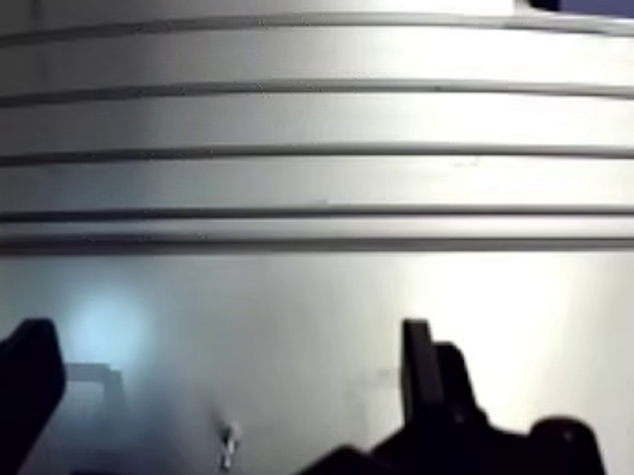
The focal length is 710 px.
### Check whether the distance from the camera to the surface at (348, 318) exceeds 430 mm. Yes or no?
Yes

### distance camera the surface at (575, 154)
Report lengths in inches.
~21.3 in

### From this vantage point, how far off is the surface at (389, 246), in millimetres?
~561 mm

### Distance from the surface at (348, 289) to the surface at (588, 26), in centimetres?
~28.4 cm

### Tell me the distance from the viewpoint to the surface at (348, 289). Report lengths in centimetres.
~56.8 cm

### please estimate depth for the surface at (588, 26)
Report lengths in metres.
~0.504 m

